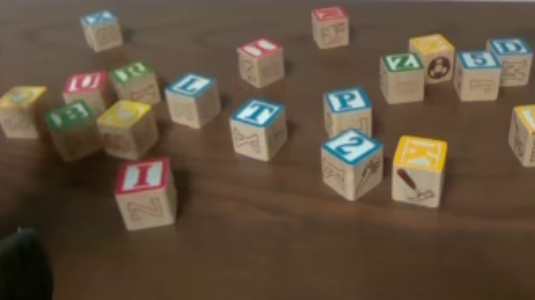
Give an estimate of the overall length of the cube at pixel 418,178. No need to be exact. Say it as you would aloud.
forty-two millimetres
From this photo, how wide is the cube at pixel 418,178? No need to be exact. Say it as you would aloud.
twenty-nine millimetres
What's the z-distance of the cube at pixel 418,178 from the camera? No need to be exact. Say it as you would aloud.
three hundred twenty-four millimetres
